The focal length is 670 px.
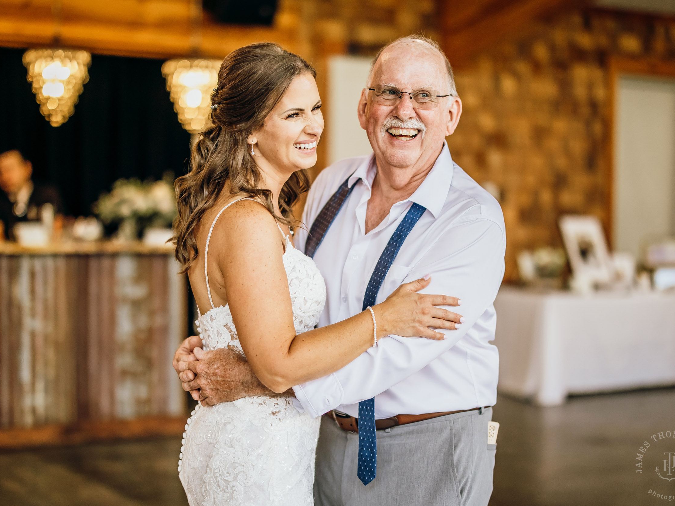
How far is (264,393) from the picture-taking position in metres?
1.74

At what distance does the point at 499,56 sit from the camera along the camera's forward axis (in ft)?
24.0

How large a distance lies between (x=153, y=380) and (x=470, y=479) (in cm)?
344

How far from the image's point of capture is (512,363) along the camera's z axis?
564 cm

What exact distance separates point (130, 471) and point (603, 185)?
6.22 metres

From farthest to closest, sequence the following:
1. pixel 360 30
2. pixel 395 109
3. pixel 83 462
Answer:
pixel 360 30 > pixel 83 462 > pixel 395 109

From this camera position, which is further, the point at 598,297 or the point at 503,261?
the point at 598,297

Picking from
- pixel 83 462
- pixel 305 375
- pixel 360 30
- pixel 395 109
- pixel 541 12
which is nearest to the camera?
pixel 305 375

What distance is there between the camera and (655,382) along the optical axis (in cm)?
585

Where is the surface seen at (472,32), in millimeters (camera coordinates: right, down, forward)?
(1286, -2101, 6353)

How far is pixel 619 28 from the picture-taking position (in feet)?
25.8

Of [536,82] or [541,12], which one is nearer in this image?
[541,12]

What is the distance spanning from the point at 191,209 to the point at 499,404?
4149 mm

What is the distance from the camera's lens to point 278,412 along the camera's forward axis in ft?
5.77

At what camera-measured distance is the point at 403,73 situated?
186 centimetres

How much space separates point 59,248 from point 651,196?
22.0ft

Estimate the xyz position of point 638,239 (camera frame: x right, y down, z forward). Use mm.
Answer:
(3618, -164, 8042)

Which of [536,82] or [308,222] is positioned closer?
[308,222]

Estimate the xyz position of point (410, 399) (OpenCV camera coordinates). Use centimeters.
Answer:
(19, 39, 177)

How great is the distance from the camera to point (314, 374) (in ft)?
5.16

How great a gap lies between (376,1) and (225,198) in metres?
5.70

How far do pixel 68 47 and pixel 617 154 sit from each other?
20.0 ft

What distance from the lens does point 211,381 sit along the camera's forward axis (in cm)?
177
